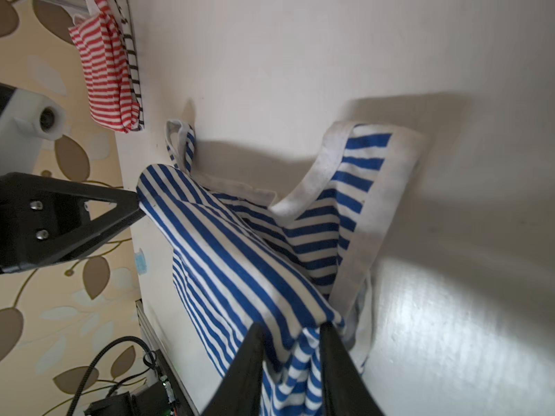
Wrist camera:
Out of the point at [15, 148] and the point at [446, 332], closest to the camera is the point at [446, 332].
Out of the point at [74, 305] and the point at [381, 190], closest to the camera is the point at [381, 190].
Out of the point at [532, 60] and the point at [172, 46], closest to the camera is the point at [532, 60].
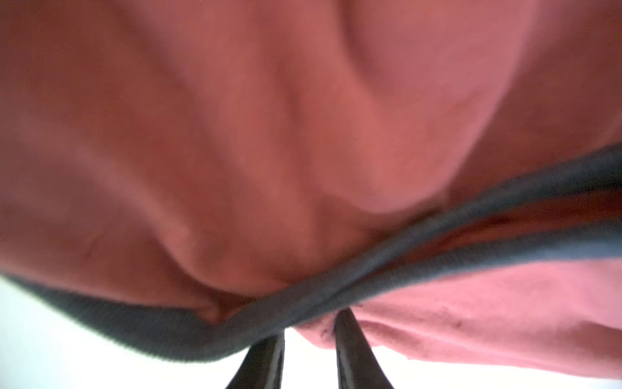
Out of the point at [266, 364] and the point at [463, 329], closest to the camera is the point at [266, 364].
